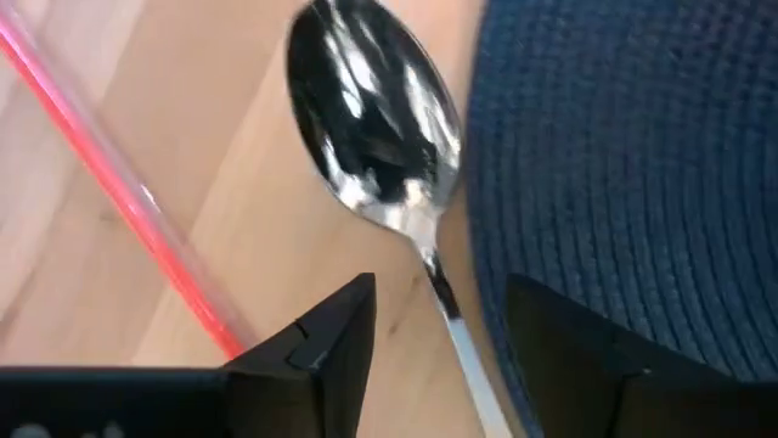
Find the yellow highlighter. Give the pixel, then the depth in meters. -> No yellow highlighter visible.
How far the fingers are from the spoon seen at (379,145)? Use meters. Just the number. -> 0.043
